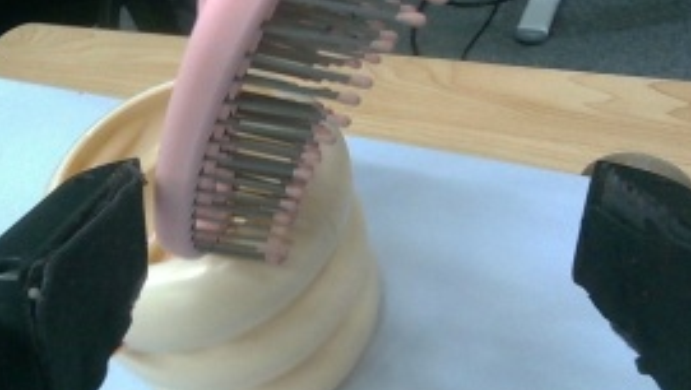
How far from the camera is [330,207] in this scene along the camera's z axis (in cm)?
16.2

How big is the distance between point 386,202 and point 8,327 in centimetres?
21.3

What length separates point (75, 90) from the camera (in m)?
0.38

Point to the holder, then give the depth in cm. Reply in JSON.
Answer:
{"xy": [251, 327], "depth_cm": 16.0}

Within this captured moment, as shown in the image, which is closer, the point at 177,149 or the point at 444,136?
the point at 177,149

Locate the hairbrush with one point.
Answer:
(276, 75)

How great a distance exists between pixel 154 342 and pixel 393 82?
24.3cm

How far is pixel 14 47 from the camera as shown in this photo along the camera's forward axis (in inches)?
18.95

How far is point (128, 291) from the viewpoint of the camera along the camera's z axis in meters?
0.09

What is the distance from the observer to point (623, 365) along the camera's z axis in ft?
0.67

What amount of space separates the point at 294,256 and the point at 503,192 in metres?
0.14

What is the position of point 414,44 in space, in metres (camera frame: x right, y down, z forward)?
(0.163, -0.361, 1.321)

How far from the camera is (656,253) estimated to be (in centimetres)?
8.1

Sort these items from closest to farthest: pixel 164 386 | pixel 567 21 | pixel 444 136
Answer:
pixel 164 386 < pixel 444 136 < pixel 567 21

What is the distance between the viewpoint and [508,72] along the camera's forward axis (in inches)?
13.46

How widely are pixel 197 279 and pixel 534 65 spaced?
1.18 meters

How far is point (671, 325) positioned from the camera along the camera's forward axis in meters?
0.08

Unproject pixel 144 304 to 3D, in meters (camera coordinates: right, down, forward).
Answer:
(-0.052, 0.028, 0.142)

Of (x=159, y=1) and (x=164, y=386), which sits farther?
(x=159, y=1)
